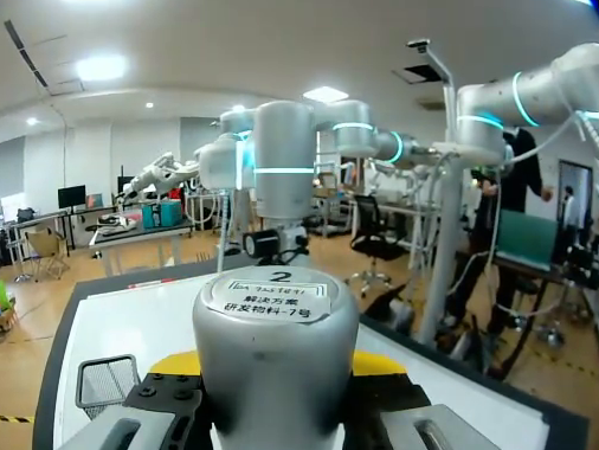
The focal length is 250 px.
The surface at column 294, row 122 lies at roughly 36 cm from the camera.
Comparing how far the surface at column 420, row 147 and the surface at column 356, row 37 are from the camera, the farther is the surface at column 356, row 37.
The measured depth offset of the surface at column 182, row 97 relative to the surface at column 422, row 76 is 79 cm.
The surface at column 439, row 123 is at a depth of 391 cm.
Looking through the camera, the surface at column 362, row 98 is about 410 cm away.
